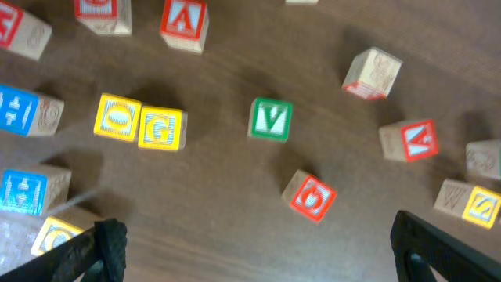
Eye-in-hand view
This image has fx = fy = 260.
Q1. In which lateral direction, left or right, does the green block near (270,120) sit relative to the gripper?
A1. Right

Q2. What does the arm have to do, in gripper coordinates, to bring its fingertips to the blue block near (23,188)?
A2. Left: 17.3 centimetres; down: 4.4 centimetres; forward: 8.5 centimetres

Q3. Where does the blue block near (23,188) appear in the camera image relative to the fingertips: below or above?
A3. Above

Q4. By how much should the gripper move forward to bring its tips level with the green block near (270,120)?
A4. Roughly 11.8 centimetres

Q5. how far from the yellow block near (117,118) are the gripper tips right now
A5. Roughly 15.3 centimetres

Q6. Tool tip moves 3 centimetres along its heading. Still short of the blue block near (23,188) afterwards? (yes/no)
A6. Yes

